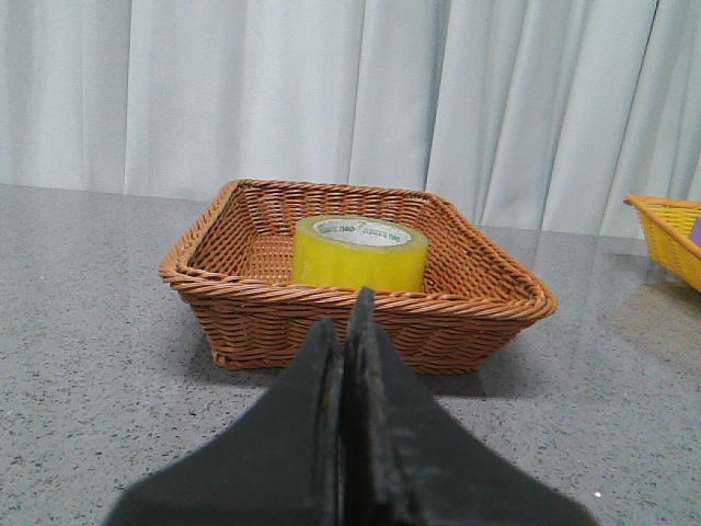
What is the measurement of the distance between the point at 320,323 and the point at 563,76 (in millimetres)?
778

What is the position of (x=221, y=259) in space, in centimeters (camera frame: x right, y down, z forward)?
(-10.3, 1.6, 42.7)

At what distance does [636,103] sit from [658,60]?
0.063m

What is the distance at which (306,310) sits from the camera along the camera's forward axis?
11.88 inches

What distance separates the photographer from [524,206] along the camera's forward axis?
82.7 centimetres

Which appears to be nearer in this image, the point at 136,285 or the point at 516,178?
the point at 136,285

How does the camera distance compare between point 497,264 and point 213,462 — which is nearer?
point 213,462

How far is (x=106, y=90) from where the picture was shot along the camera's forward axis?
2.391 ft

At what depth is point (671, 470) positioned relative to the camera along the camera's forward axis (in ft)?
0.938

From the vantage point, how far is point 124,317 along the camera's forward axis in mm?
395

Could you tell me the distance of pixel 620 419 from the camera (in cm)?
33.1

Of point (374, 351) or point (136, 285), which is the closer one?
point (374, 351)

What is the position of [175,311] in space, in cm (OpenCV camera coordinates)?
(-13.4, 5.6, 41.2)

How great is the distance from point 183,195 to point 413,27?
0.399m

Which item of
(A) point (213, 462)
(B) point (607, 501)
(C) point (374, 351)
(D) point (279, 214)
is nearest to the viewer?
(A) point (213, 462)

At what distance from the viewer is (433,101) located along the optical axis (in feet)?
2.512

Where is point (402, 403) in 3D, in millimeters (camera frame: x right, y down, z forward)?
(8, 25, 82)

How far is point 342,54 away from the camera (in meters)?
0.733

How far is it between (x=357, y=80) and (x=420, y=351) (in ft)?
1.640

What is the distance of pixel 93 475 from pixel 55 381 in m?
0.088

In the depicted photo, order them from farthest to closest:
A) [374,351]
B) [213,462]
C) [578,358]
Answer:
[578,358] > [374,351] > [213,462]

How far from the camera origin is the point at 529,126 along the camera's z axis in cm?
78.8

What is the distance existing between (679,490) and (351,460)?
0.856ft
